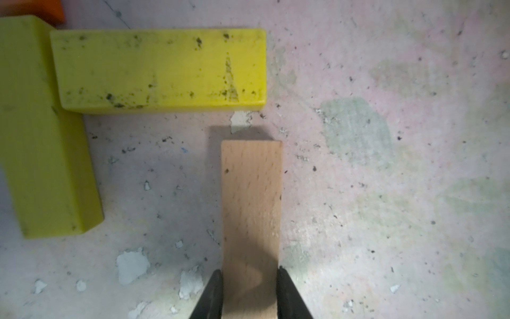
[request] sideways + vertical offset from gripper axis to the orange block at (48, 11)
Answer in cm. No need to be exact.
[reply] 9 centimeters left; 11 centimeters up
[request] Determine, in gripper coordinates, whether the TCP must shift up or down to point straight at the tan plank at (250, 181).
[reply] up
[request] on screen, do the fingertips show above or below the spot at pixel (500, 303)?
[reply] above
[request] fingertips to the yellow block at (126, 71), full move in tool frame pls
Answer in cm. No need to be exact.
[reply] 5 centimeters left; 9 centimeters up; 2 centimeters forward
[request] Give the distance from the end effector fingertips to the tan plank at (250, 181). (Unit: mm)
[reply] about 48 millimeters
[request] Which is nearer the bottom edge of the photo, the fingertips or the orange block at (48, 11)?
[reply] the fingertips
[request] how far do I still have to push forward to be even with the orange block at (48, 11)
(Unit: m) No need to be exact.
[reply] about 0.04 meters
